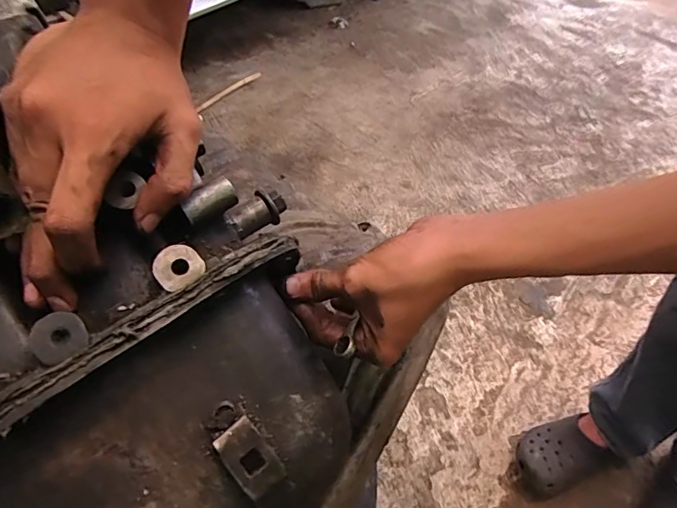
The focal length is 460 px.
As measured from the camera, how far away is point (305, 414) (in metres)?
0.251

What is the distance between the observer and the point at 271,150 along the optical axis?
5.096ft

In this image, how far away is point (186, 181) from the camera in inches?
9.18

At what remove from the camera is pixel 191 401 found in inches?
9.31

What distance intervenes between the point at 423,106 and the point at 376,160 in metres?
0.365

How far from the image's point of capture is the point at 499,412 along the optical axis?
924 millimetres

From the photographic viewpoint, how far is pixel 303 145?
155.2 centimetres

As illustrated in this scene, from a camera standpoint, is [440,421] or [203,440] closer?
[203,440]

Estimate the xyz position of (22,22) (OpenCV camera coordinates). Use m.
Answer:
(-0.202, -0.148, 0.294)

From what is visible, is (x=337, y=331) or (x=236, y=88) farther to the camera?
(x=236, y=88)

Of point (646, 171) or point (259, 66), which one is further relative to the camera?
point (259, 66)

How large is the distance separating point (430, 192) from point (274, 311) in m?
1.168

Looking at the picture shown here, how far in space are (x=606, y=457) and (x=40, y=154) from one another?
934 millimetres

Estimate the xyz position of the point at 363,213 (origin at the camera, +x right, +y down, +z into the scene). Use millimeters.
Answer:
(72, -118, 1331)

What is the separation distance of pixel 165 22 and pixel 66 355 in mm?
173

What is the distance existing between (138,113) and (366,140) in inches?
54.49

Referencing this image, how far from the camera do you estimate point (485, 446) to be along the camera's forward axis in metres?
0.877

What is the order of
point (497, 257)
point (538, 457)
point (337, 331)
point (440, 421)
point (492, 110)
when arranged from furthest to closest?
point (492, 110), point (440, 421), point (538, 457), point (337, 331), point (497, 257)

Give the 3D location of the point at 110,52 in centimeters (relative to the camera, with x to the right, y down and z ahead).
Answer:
(-11.4, -10.0, 22.9)

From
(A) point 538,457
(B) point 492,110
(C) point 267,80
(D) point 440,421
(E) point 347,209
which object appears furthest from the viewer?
(C) point 267,80

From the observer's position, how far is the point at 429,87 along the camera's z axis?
5.807ft

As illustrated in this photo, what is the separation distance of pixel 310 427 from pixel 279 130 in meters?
1.476

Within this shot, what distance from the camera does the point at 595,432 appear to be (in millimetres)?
799
